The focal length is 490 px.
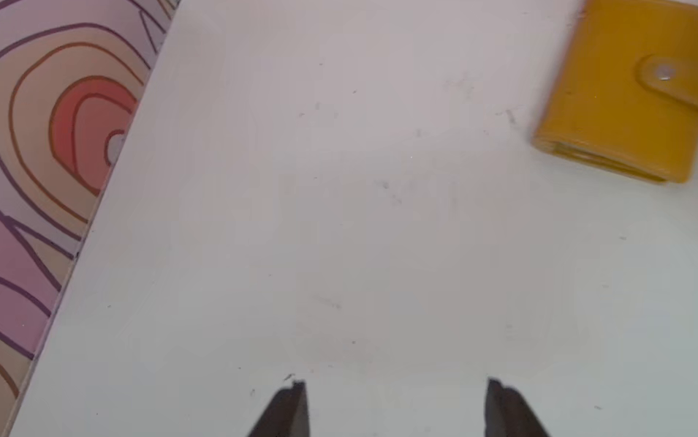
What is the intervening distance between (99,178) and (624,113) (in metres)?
0.423

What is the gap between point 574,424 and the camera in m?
0.223

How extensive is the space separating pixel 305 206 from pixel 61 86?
0.254 m

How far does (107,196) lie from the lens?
1.287 feet

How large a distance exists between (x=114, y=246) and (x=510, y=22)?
1.031 ft

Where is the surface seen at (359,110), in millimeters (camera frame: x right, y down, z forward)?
(8, -71, 335)

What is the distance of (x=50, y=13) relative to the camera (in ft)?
1.341

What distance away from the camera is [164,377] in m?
0.313

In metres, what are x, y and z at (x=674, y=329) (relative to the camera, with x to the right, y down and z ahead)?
(0.147, 0.046, 0.219)

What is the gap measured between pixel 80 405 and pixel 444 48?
1.014 feet

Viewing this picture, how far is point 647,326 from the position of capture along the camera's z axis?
224 millimetres

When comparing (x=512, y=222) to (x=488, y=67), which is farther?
(x=488, y=67)

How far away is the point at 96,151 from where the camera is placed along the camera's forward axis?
453mm

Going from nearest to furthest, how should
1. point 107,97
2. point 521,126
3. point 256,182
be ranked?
point 521,126
point 256,182
point 107,97

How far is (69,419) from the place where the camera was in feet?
1.070

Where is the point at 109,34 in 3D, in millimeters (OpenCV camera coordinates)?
(-222, -163, 459)

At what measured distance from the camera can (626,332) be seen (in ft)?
0.741

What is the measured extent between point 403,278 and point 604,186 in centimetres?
11.8

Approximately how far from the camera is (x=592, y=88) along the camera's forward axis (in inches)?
10.06

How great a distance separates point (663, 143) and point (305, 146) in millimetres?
217

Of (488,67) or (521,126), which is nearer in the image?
(521,126)

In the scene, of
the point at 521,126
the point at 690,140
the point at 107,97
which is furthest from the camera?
the point at 107,97

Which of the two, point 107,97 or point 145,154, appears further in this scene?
point 107,97
